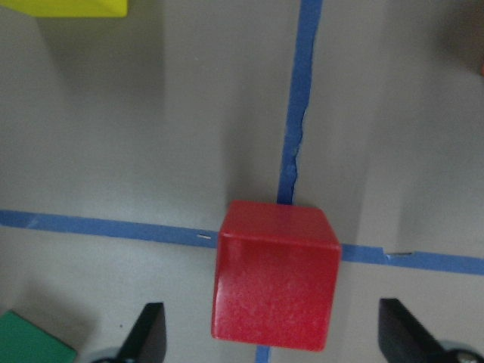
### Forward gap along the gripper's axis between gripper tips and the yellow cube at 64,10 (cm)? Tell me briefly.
1.0 cm ahead.

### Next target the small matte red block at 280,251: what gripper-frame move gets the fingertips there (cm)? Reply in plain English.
Estimate: 0.3 cm to the right, 3.2 cm up and 1.7 cm back.

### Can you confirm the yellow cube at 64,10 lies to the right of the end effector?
no

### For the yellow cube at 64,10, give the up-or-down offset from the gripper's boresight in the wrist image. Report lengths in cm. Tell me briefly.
Should be 13.3 cm up.

